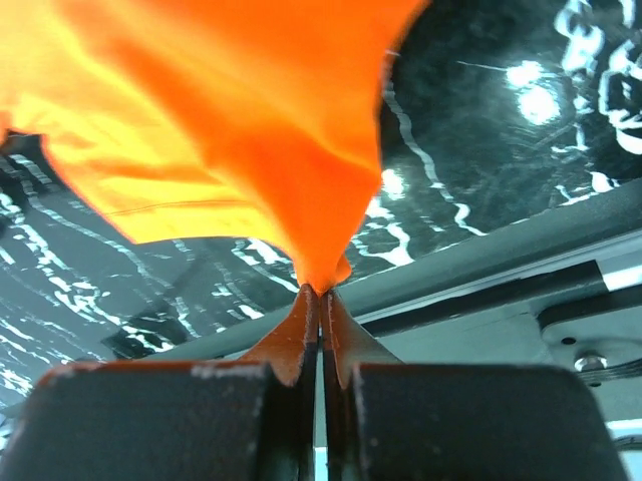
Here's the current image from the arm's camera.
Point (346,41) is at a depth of 125 millimetres.
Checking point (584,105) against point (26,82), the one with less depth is point (584,105).
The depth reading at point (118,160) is 170 millimetres.
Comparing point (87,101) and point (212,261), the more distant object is point (212,261).
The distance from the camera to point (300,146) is 147 millimetres.
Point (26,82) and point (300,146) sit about 115 millimetres from each other.
